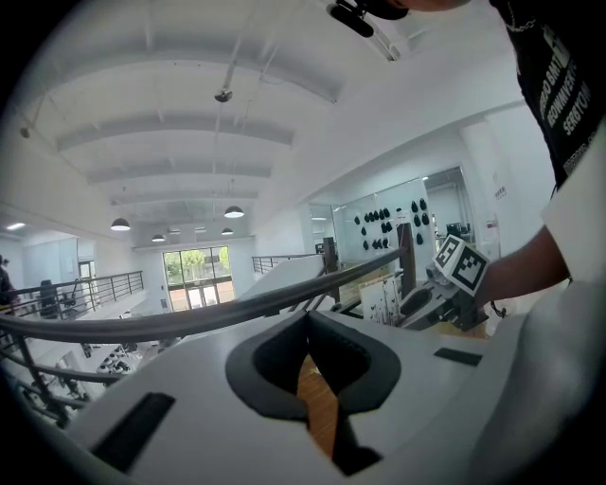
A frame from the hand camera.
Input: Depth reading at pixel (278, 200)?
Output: 4.08 metres from the camera.
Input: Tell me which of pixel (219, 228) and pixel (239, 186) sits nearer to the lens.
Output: Closer: pixel (239, 186)
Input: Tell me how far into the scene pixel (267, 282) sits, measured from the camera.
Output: Its depth is about 2.04 metres.
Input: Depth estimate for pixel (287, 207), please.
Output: Pixel (287, 207) sits about 3.86 metres away.
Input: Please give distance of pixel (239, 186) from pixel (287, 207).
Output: ~2.28 metres
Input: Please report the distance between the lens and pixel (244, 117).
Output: That's 2.15 metres.
